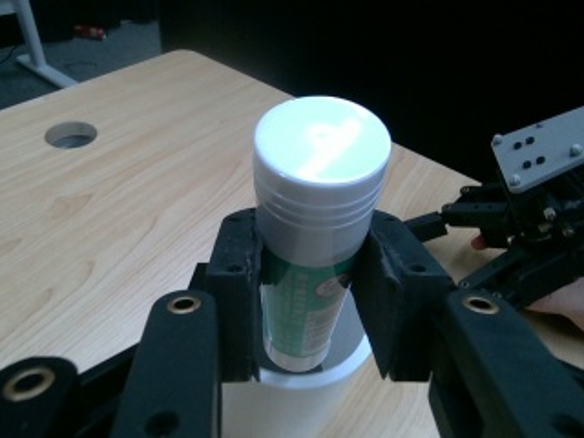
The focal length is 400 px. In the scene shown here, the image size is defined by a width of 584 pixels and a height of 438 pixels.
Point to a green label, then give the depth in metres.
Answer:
(298, 298), 0.101 metres

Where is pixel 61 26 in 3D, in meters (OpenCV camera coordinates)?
(-1.230, -1.026, 2.023)

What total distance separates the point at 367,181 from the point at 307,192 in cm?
1.1

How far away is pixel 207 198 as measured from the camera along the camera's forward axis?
0.362 metres

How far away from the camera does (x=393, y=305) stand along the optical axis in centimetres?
7.9

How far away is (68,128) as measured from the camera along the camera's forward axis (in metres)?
0.412

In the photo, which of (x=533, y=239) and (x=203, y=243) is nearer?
(x=533, y=239)

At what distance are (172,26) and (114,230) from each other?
2.775 feet

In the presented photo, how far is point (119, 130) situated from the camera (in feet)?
1.357

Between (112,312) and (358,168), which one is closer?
(358,168)

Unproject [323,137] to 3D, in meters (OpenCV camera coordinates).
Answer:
(0.006, -0.017, 0.081)

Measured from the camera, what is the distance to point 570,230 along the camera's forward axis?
253 millimetres

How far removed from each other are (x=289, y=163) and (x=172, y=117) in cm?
40.9

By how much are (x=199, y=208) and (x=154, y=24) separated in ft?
8.010

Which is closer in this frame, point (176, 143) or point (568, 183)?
point (568, 183)

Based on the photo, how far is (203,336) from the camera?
0.062 m

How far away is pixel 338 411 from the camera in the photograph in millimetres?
246

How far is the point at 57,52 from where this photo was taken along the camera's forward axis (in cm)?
190.3
